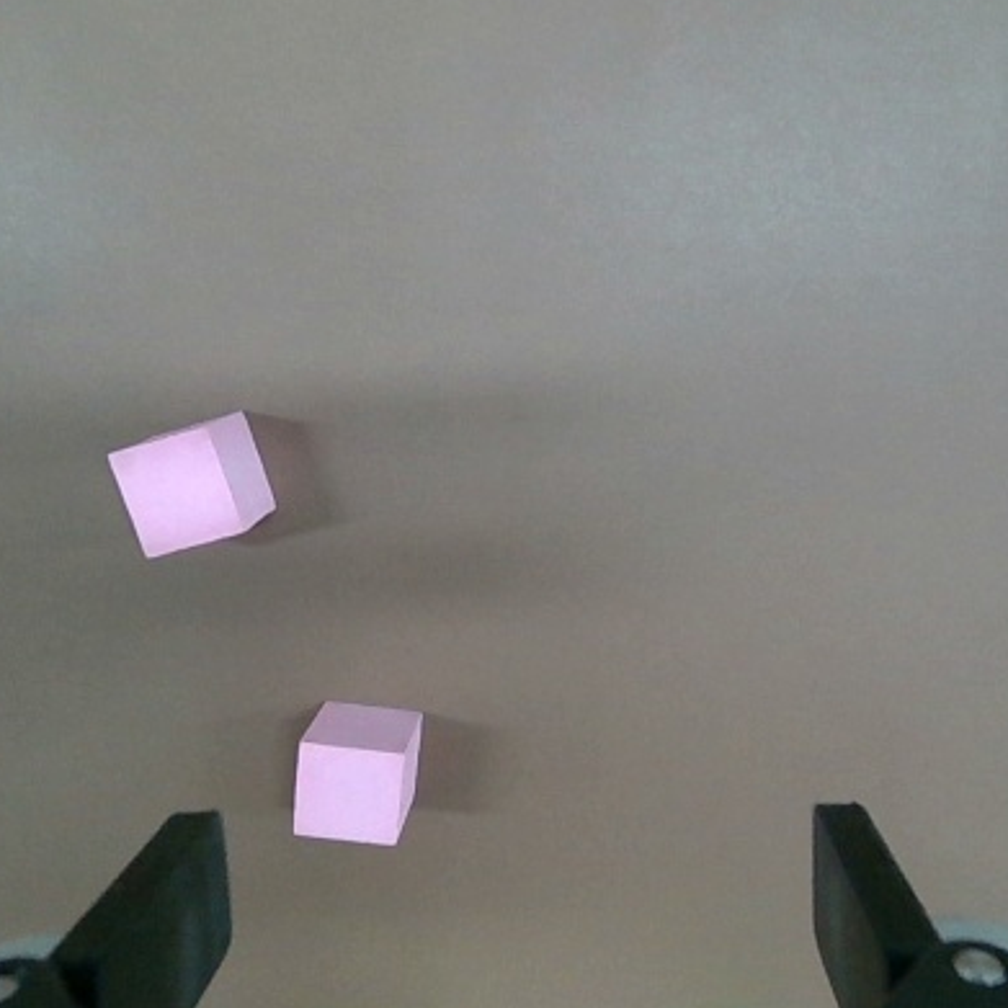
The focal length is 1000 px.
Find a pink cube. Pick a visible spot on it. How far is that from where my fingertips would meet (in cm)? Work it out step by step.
Where the fingertips would meet: pixel (522, 821), depth: about 16.4 cm
Pink cube: pixel (357, 756), depth: about 57.9 cm
Ahead = object depth - fingertip depth = 57.9 - 16.4 = 41.5 cm
Right of the fingertips: about -12.4 cm
Down from the fingertips: about 11.4 cm
Distance = sqrt(ahead^2 + right^2 + down^2) = sqrt(41.5^2 + (-12.4)^2 + 11.4^2) = 44.8 cm
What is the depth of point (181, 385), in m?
0.601
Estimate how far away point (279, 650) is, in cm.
63.2
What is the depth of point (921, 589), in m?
0.612
